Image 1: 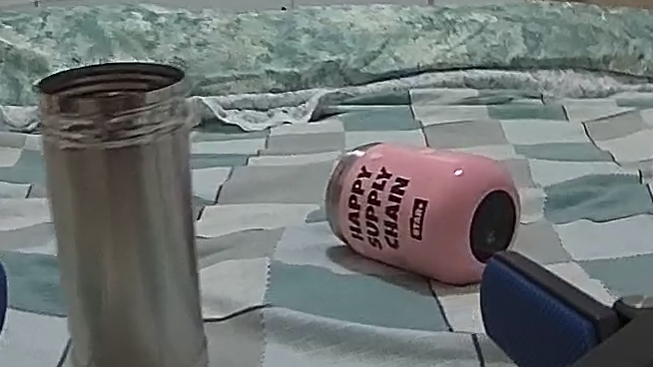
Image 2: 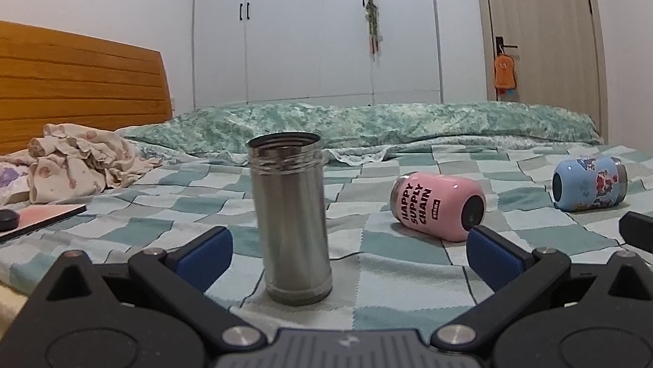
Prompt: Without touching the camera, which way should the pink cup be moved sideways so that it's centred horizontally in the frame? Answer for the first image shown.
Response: left

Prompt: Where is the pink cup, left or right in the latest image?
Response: right

